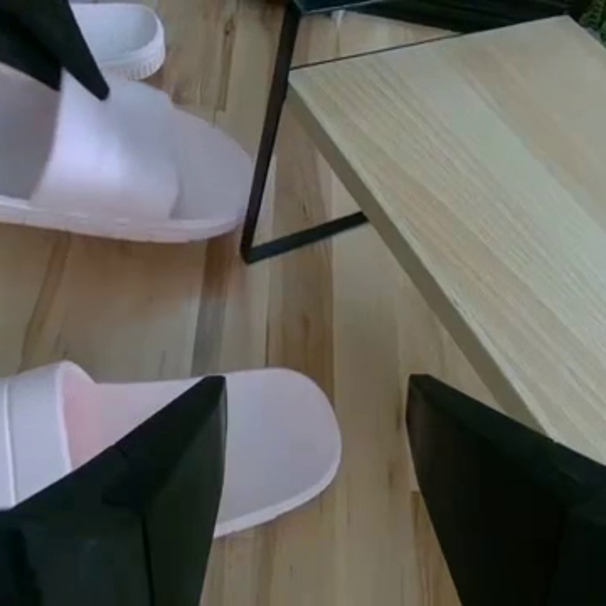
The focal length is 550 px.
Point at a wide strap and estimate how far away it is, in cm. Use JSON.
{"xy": [111, 177], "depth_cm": 29.4}
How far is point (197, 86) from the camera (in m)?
0.46
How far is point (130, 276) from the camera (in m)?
0.35
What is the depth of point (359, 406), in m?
0.33
